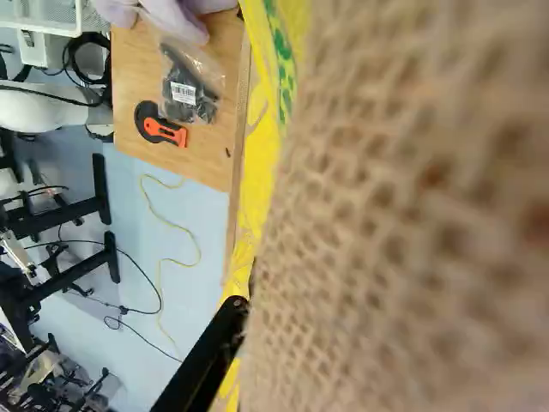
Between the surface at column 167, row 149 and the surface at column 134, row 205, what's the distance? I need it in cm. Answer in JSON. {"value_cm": 127.1}
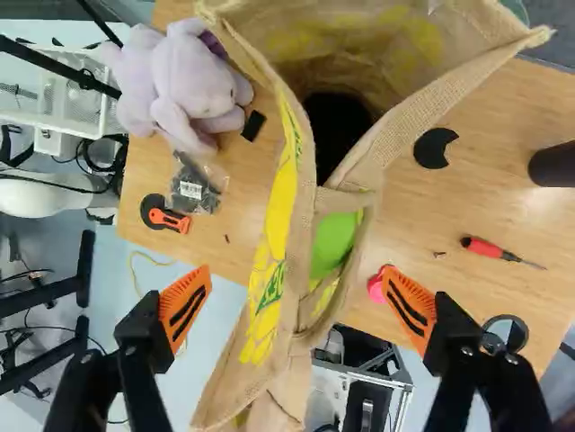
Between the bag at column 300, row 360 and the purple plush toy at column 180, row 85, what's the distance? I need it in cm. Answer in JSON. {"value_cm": 41.2}
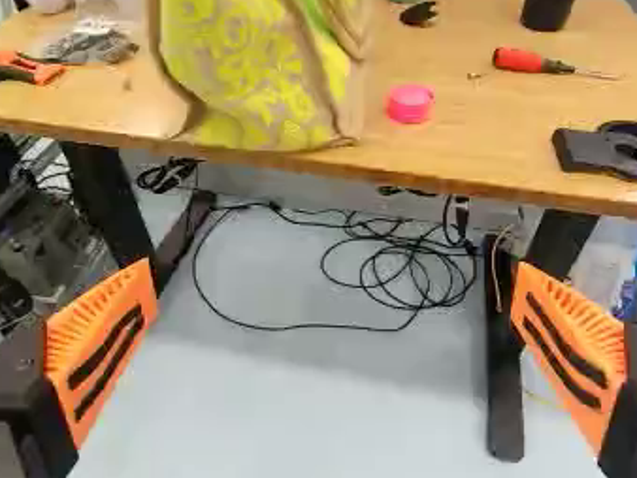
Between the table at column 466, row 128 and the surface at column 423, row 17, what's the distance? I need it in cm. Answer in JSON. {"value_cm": 30.5}
